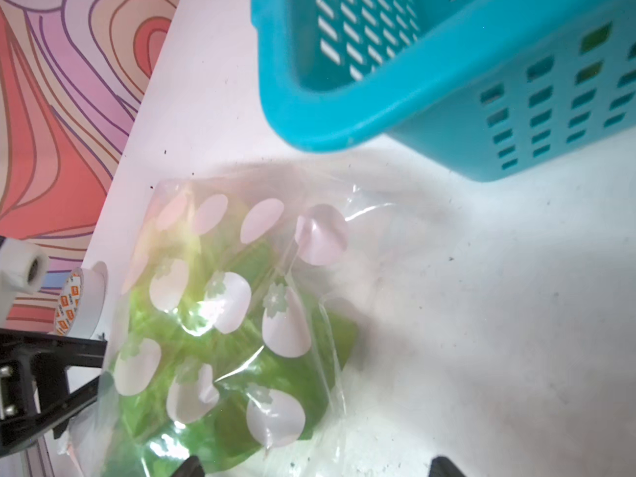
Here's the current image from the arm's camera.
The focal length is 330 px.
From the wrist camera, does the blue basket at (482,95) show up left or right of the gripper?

right

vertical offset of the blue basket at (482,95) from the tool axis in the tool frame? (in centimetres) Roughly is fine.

up: 9

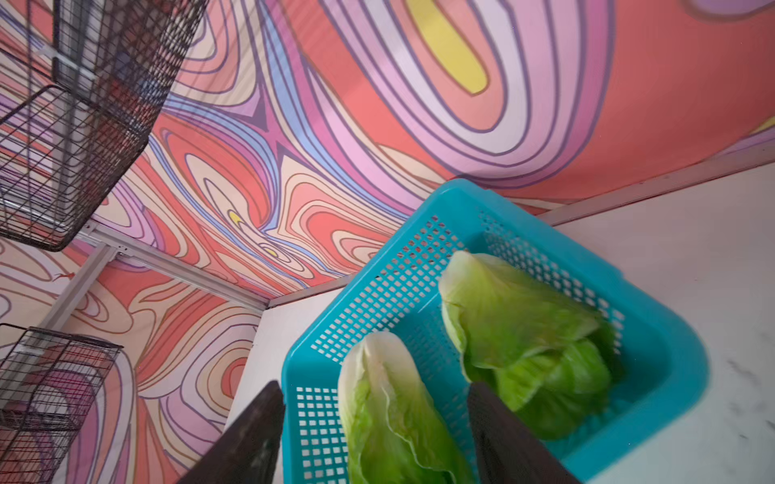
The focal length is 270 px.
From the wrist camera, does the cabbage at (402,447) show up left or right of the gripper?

right

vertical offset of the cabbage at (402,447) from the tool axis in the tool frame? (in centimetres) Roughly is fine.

down: 17

